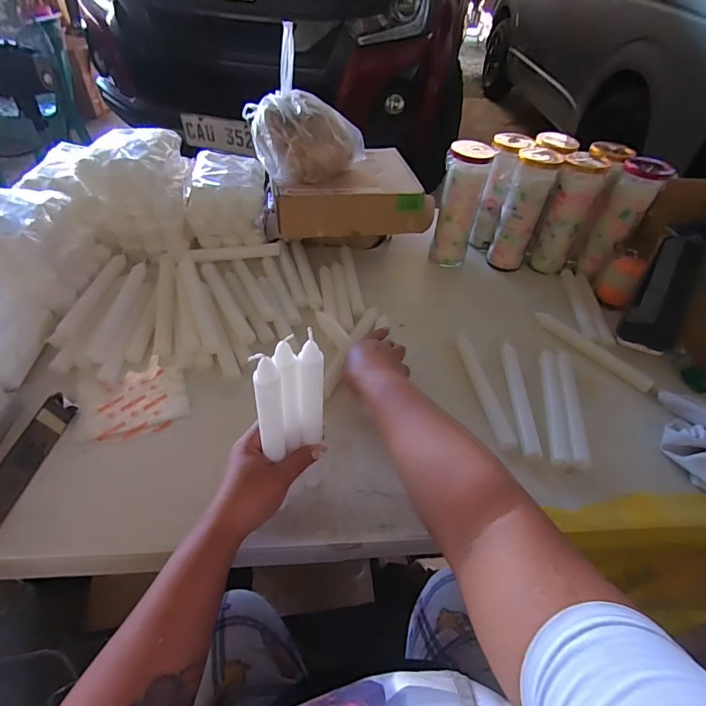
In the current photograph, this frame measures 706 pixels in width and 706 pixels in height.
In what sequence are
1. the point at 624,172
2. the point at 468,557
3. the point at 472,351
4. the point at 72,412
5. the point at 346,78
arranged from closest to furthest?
1. the point at 468,557
2. the point at 72,412
3. the point at 472,351
4. the point at 624,172
5. the point at 346,78

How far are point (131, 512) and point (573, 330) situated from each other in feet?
2.215

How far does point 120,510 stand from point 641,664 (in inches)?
18.68

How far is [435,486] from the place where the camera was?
36.0 centimetres

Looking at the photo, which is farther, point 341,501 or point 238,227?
point 238,227

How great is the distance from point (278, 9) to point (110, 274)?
158.8 centimetres

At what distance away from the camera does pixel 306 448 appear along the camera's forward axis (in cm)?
41.0

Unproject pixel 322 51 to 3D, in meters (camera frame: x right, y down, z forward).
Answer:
(-0.122, -1.205, 1.683)

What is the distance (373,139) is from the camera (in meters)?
1.828

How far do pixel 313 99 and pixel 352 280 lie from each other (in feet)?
1.068

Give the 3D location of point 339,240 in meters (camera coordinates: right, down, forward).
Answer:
(-0.026, -0.220, 0.826)

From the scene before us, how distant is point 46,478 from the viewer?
455 mm

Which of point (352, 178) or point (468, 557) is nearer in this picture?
point (468, 557)

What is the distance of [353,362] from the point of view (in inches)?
20.19

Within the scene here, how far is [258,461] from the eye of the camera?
384mm

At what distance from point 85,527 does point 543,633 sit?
1.454 feet

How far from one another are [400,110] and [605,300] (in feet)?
5.109

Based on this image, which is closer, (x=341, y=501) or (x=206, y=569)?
(x=206, y=569)

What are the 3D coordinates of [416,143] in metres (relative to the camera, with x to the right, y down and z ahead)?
(0.302, -0.992, 1.991)

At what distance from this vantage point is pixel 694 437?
0.525 meters

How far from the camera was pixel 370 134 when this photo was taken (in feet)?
5.991

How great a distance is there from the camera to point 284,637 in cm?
57.1

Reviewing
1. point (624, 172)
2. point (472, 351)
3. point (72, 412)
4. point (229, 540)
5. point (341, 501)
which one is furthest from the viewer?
point (624, 172)
